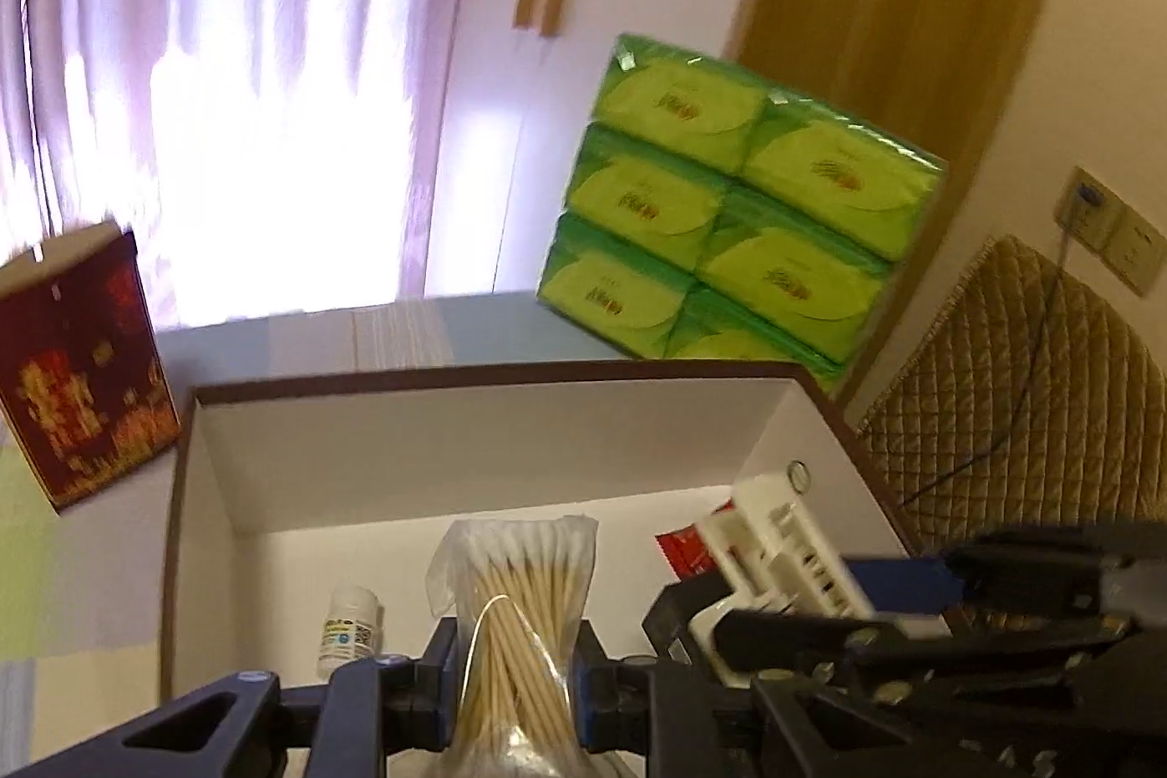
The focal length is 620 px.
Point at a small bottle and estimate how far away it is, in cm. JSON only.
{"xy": [348, 639], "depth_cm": 29.0}
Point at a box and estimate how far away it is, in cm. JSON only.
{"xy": [631, 190], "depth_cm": 44.5}
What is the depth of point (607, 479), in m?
0.388
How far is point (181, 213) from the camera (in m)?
1.069
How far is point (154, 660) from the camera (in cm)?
28.4
